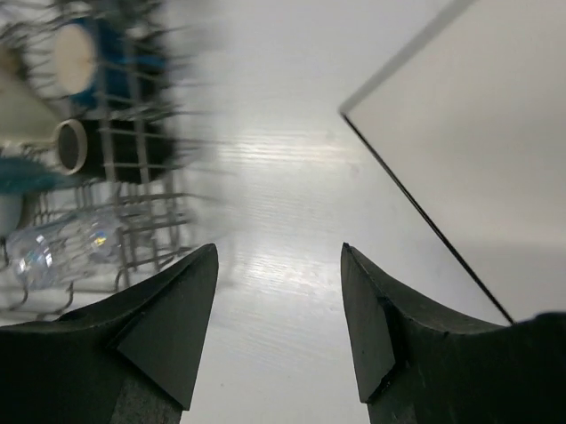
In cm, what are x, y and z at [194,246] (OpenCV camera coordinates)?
(-9.4, 3.7, 37.5)

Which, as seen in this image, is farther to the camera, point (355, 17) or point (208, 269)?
point (355, 17)

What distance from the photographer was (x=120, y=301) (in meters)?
0.087

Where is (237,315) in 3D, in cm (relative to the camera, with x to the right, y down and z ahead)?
(-4.7, 10.6, 36.0)

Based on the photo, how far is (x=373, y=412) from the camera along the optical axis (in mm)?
89

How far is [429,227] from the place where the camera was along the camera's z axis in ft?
0.873

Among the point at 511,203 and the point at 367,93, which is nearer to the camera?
the point at 511,203

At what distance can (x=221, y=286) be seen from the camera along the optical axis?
36.5 centimetres

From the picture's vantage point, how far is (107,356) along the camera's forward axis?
0.063m

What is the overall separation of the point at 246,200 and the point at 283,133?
0.241 ft

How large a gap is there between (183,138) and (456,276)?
0.946 feet

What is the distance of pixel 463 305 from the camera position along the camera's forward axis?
0.260m

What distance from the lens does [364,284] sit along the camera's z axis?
0.098 metres

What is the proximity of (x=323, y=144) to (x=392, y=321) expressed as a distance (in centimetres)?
24.1

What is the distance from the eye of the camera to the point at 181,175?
37.5cm

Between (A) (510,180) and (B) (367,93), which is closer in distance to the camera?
(A) (510,180)

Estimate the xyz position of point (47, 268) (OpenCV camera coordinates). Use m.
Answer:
(-0.230, 0.056, 0.343)

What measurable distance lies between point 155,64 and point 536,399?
1.273 ft

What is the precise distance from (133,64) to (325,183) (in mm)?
216

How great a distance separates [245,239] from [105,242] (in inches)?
4.95

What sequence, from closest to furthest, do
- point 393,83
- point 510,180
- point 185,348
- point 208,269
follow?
1. point 185,348
2. point 208,269
3. point 510,180
4. point 393,83

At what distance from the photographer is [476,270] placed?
250 millimetres

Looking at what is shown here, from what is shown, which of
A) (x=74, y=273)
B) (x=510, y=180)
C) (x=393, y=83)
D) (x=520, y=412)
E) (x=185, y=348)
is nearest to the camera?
(x=520, y=412)
